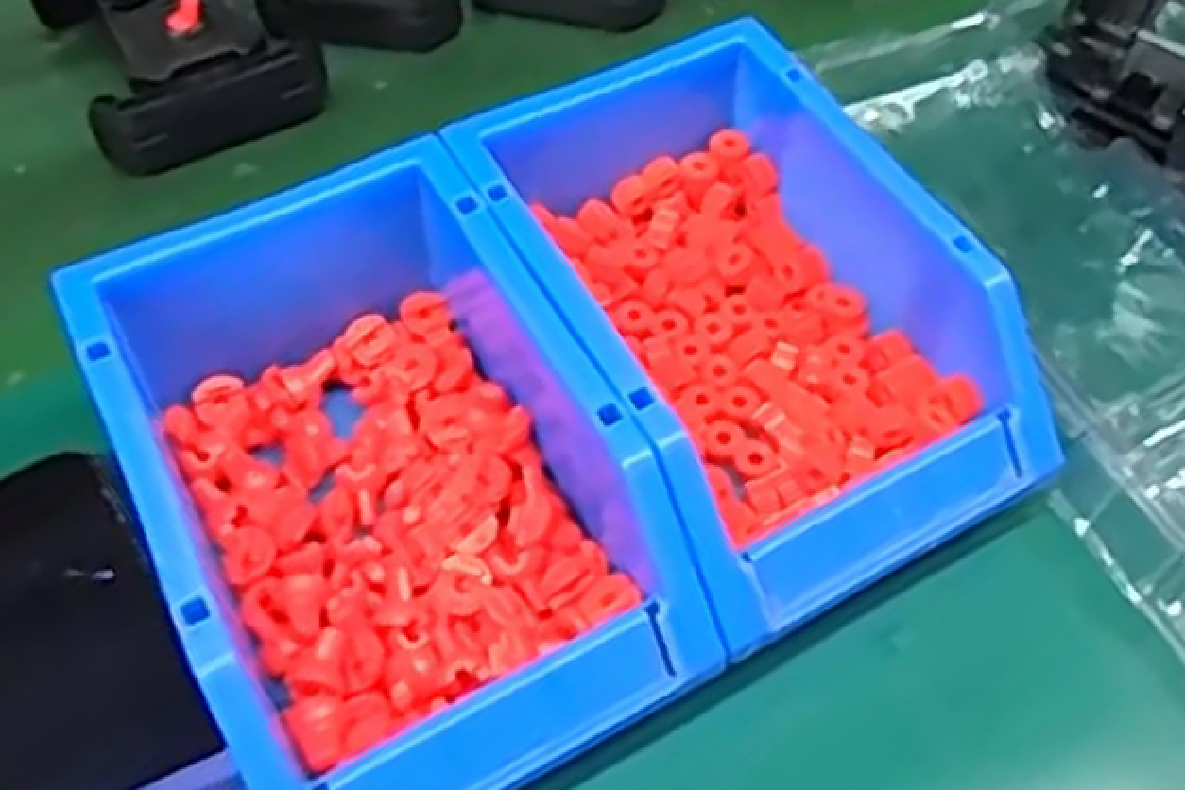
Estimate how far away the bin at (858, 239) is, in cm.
43.1
